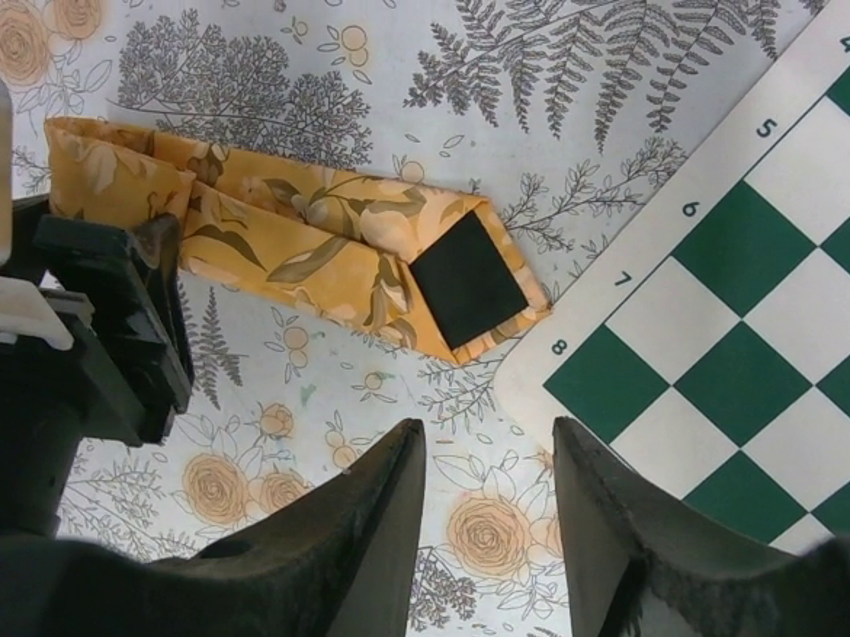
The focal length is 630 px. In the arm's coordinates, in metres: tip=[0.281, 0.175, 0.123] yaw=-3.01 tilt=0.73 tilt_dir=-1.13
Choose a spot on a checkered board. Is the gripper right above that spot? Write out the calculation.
Checkered board: at (817, 342)
Spot straight below the gripper: (566, 348)
Gap right in the picture ≈ 0.095 m
Gap up in the picture ≈ 0.006 m
Picture right, in the arm's axes = (cos(yaw), sin(yaw)) = (cos(-3.01), sin(-3.01)) = (-0.991, -0.131)
Picture up, in the arm's axes = (-sin(yaw), cos(yaw)) = (0.131, -0.991)
Move = gap right * picture right + gap up * picture up = 0.095 * (-0.991, -0.131) + 0.006 * (0.131, -0.991) = (-0.093, -0.018) m
Goal = tip + move = (0.281, 0.175) + (-0.093, -0.018) = (0.188, 0.157) m
Length of the move = sqrt((-0.093)^2 + (-0.018)^2) = 0.095 m
Lined up (within 0.02 m)? 0.095 >= 0.02, so no
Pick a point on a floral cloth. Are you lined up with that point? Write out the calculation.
Floral cloth: at (307, 233)
Spot straight below the gripper: (566, 348)
Gap right in the picture ≈ -0.111 m
Gap up in the picture ≈ 0.048 m
Picture right, in the arm's axes = (cos(yaw), sin(yaw)) = (cos(-3.01), sin(-3.01)) = (-0.991, -0.131)
Picture up, in the arm's axes = (-sin(yaw), cos(yaw)) = (0.131, -0.991)
Move = gap right * picture right + gap up * picture up = -0.111 * (-0.991, -0.131) + 0.048 * (0.131, -0.991) = (0.116, -0.033) m
Goal = tip + move = (0.281, 0.175) + (0.116, -0.033) = (0.397, 0.142) m
Length of the move = sqrt(0.116^2 + (-0.033)^2) = 0.121 m
Lined up (within 0.02 m)? 0.121 >= 0.02, so no
